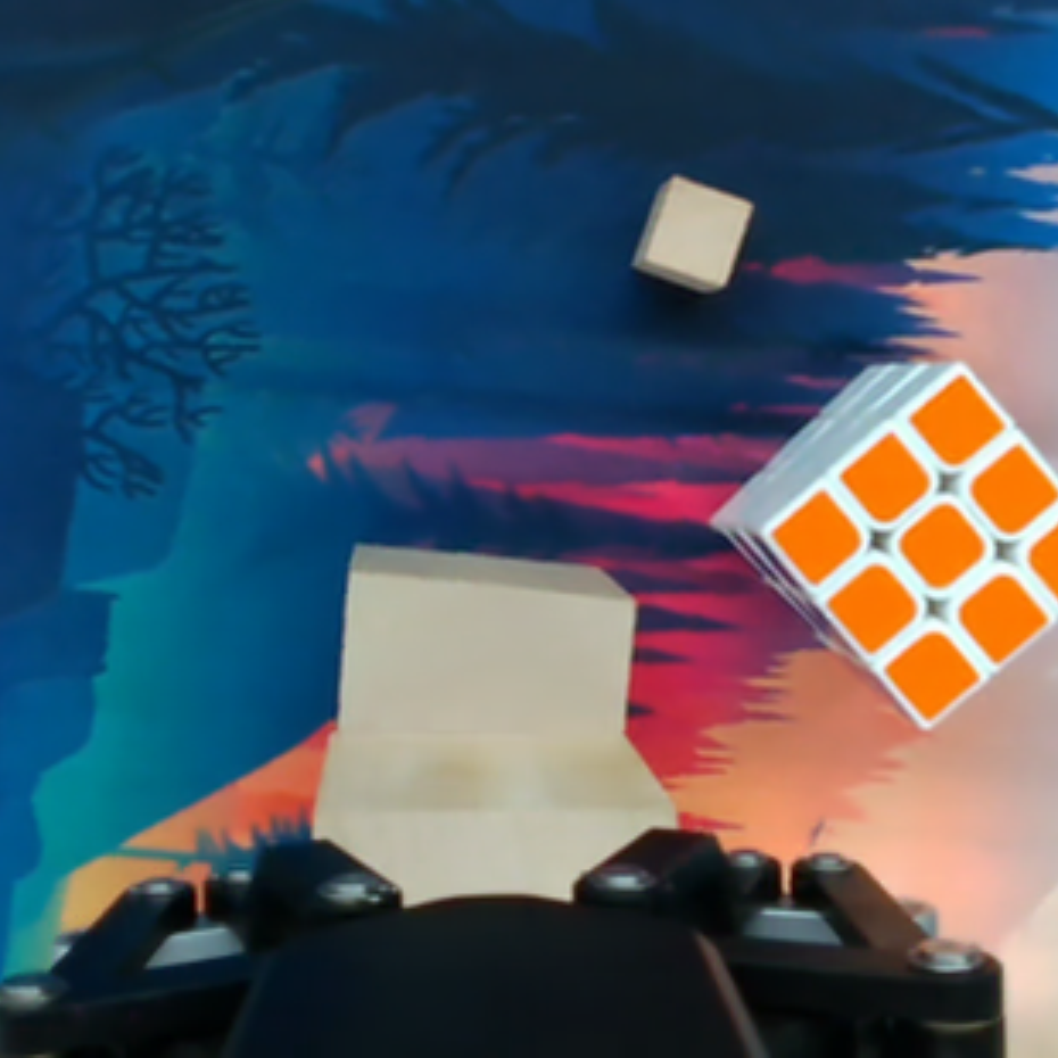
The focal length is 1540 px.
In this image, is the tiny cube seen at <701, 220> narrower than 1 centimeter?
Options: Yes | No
No
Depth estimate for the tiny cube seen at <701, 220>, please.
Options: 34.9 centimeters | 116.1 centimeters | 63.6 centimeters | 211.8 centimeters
34.9 centimeters
